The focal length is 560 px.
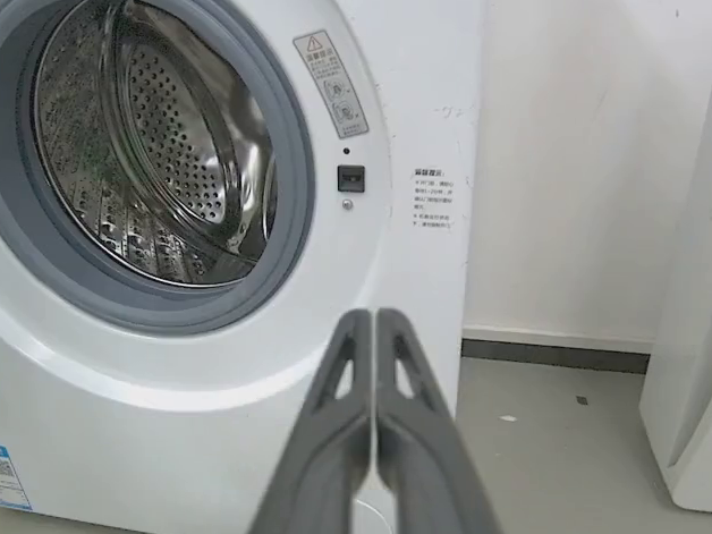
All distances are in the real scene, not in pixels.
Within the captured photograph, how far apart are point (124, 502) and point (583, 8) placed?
894 mm

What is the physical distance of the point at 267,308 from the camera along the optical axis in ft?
1.72

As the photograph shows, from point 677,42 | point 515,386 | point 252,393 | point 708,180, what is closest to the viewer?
point 252,393

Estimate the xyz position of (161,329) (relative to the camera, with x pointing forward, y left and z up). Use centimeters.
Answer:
(56.1, 19.5, -6.3)

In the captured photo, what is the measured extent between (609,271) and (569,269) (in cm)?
6.4

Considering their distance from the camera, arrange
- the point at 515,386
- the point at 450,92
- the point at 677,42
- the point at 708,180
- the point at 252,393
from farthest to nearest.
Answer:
the point at 515,386 > the point at 677,42 > the point at 708,180 > the point at 252,393 > the point at 450,92

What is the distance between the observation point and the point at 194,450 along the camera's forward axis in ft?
1.96

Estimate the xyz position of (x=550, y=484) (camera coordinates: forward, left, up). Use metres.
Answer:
(0.773, -0.277, -0.310)

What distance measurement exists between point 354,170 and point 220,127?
1.504 feet

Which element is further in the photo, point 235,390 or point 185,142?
point 185,142

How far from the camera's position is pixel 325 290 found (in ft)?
1.65

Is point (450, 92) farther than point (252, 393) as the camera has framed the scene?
No

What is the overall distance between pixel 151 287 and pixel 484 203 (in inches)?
21.74

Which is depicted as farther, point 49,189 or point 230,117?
point 230,117

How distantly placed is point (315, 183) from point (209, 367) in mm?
230

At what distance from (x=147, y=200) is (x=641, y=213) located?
79.4 cm

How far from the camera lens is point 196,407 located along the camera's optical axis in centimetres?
57.2

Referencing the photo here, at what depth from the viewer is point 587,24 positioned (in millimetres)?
801

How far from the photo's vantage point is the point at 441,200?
1.404 ft

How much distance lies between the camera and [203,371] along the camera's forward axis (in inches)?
22.41

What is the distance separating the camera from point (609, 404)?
3.051ft

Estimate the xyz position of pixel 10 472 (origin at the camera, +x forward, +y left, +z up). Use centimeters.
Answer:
(68.4, 43.2, -25.7)

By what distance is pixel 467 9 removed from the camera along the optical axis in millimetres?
374
